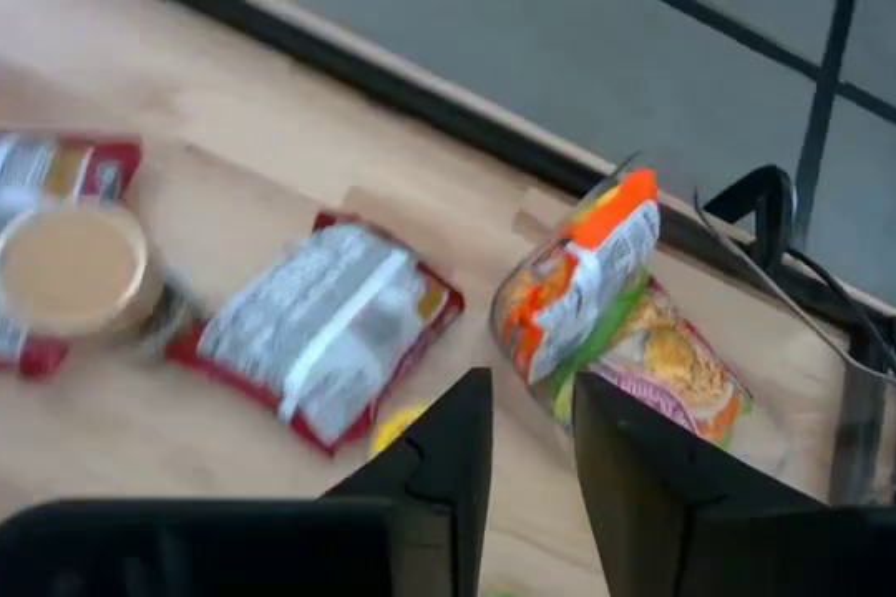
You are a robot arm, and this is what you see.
Prompt: Moving the paper cup the least distance sideways to touch a side border, which border, left or right, would it touch?
Response: left

Prompt: Hit the orange-and-green packet at pixel (x=584, y=299) from its right side, as seen in the image: would it move toward the picture's middle?
Response: yes

Prompt: If the orange-and-green packet at pixel (x=584, y=299) should be pushed toward the silver-and-red packet at pixel (x=322, y=325), do the fingers go on its right or left side in the camera image?
Response: right

Prompt: A tight bounding box around the paper cup must grow to also include the silver-and-red packet at pixel (x=322, y=325). Which side edge has to be pushed outward, the left or right one?
Response: right

